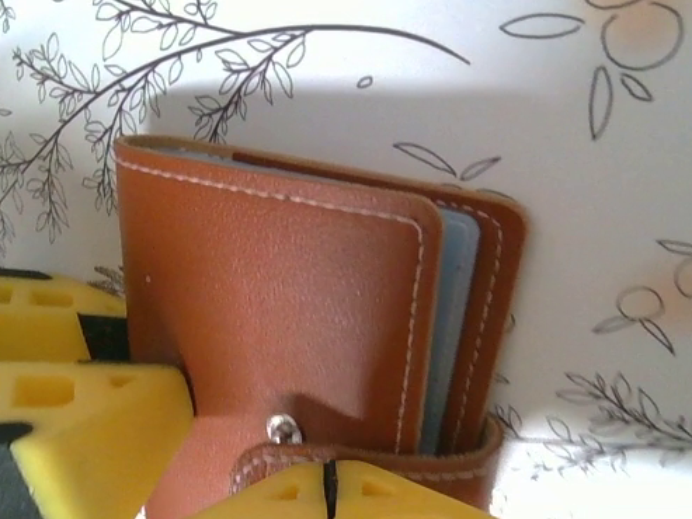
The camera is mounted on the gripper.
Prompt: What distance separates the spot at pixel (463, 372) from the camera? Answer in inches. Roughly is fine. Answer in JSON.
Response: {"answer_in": 4}

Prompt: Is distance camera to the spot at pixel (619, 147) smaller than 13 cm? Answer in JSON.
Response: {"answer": true}

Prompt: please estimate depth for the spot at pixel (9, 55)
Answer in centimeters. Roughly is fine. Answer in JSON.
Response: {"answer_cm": 13}

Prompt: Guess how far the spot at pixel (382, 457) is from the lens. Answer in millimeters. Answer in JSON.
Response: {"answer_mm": 93}

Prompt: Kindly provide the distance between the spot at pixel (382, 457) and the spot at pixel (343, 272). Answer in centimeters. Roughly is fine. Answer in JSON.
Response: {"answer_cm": 3}

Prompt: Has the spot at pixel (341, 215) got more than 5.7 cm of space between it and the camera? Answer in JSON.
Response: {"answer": true}

